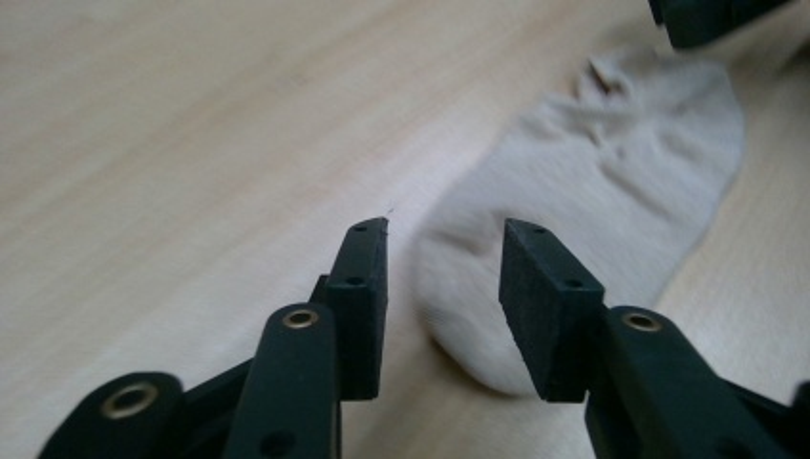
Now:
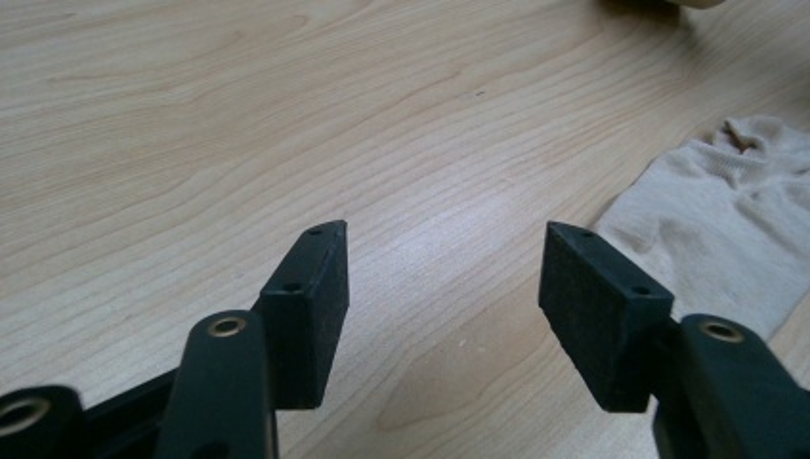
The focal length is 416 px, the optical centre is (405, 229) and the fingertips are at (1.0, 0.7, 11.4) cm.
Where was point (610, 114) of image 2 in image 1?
[457, 76]
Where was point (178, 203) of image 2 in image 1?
out of view
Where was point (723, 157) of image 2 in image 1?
[581, 112]
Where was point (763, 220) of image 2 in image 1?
[629, 183]
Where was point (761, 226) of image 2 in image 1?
[628, 191]
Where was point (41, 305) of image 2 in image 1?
out of view
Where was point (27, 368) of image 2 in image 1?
out of view
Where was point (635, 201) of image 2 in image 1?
[474, 191]
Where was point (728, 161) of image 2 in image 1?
[588, 115]
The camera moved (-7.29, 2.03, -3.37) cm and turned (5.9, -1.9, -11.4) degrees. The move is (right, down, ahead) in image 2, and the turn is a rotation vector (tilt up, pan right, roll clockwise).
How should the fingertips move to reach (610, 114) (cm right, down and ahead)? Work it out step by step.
Same point in image 1: (457, 76)
Lens distortion: small
With the camera's turn undone = (457, 76) rotated by (-5.9, 1.9, 11.4) degrees = (494, 136)
Shift in x = 494 - 610 = -116 px
Pixels from centre = 494 - 405 = 89 px
Depth = (focal length × move right - pixels from centre × move ahead) / shift = (416 × (-7.29) - 89 × (-3.37)) / (-116) = (-3032.64 - (-299.93)) / (-116) = -2732.71 / (-116) = 23.6 cm
Right of the camera = (x - centre x) × depth / focal length = (610 - 405) × 23.6 / 416 = 11.6 cm
Down from the camera = (y - centre y) × depth / focal length = (114 - 229) × 23.6 / 416 = -6.5 cm
From the fingertips = (right, down, depth) - fingertips = (11.6, -6.5, 23.6) - (1.0, 0.7, 11.4) = (10.6, -7.2, 12.2) cm
Is that point where the fingertips would close? no
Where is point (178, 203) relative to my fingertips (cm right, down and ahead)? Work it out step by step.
Same point in image 1: out of view, so can't triangulate
Depth ≈ 17.3 cm
Right of the camera = (x - centre x) × depth / focal length = (178 - 405) × 17.3 / 416 = -9.4 cm
Down from the camera = (y - centre y) × depth / focal length = (203 - 229) × 17.3 / 416 = -1.1 cm
From the fingertips = (right, down, depth) - fingertips = (-9.4, -1.1, 17.3) - (1.0, 0.7, 11.4) = (-10.4, -1.8, 5.9) cm
Is that point where the fingertips would close? no
